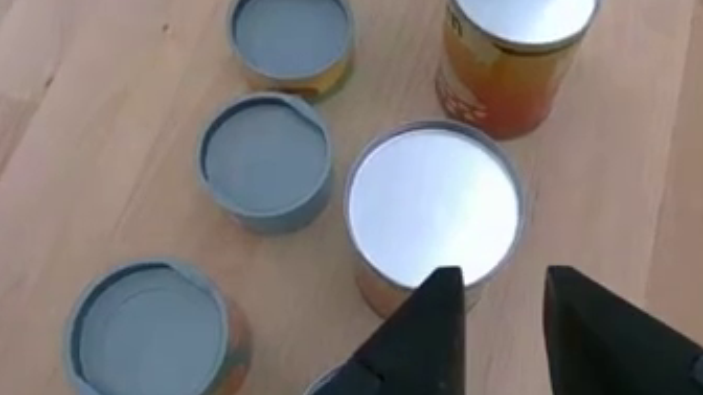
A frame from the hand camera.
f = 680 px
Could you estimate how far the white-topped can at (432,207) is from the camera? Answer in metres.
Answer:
I'd estimate 0.252 metres.
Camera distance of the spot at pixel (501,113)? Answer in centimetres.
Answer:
The spot at pixel (501,113) sits about 34.3 centimetres away.
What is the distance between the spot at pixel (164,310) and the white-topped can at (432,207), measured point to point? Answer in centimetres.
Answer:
Around 12.0 centimetres.
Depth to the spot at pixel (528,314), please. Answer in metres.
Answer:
I'd say 0.375 metres.
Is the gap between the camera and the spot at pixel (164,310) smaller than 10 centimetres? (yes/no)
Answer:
no
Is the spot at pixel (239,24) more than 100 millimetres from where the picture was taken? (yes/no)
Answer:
yes
